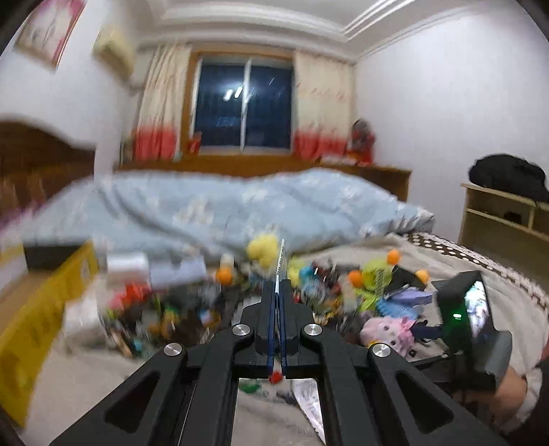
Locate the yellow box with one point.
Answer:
(31, 311)

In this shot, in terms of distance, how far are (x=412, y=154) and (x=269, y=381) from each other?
241.1cm

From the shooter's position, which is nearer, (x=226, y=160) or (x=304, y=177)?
(x=304, y=177)

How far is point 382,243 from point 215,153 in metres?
2.554

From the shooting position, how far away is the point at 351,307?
31.0 centimetres

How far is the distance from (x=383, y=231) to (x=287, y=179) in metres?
0.473

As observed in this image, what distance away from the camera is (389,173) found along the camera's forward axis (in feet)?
7.116

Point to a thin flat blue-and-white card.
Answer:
[279,260]

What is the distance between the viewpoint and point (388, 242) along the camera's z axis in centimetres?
64.9

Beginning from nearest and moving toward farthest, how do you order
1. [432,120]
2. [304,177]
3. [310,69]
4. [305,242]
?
[305,242] → [304,177] → [432,120] → [310,69]

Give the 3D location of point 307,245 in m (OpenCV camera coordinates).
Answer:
(0.097, 0.066, 0.639)

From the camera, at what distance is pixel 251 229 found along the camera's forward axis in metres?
0.633

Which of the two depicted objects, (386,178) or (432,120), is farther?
(386,178)

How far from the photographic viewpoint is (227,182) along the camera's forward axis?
87.6cm

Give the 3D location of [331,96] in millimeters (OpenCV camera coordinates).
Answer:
(802, -1820, 2691)

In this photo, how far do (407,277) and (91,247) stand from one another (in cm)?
73.8

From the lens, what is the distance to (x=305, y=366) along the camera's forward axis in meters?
0.065

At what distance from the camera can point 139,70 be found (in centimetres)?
195.9

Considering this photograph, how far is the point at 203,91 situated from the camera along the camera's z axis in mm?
2487
